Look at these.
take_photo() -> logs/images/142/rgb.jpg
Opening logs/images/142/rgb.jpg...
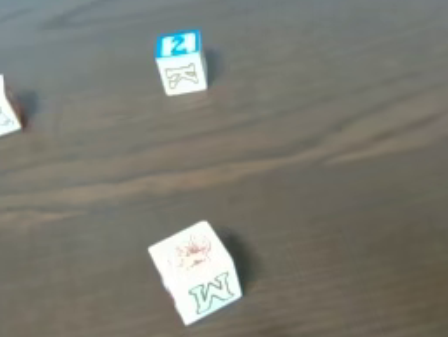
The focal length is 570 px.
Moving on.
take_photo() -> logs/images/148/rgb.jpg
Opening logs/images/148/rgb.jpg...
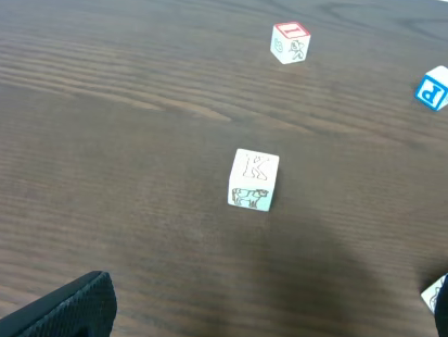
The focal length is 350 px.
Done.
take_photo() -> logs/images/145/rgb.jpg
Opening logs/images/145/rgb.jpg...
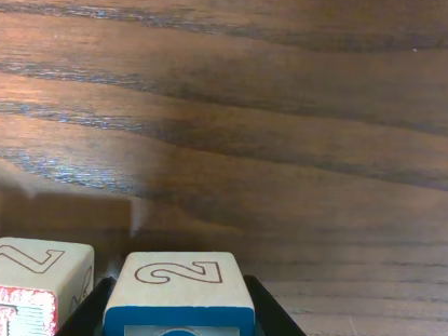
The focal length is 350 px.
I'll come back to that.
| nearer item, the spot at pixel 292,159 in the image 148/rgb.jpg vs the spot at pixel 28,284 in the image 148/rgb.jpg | the spot at pixel 28,284 in the image 148/rgb.jpg |
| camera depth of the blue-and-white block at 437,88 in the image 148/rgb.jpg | 32.0 centimeters |
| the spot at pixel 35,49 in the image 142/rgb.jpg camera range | 47.4 centimeters |
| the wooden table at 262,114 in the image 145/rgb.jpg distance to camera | 10.0 centimeters |
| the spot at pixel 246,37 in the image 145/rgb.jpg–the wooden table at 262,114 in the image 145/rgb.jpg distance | 2.1 centimeters |
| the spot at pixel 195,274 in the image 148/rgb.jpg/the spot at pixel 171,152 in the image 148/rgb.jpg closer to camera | the spot at pixel 195,274 in the image 148/rgb.jpg |
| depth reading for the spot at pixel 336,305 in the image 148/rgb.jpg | 21.1 centimeters |
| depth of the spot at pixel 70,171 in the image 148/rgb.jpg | 27.1 centimeters |
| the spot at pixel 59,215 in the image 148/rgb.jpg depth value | 24.7 centimeters |
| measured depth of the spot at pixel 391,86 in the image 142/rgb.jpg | 36.1 centimeters |
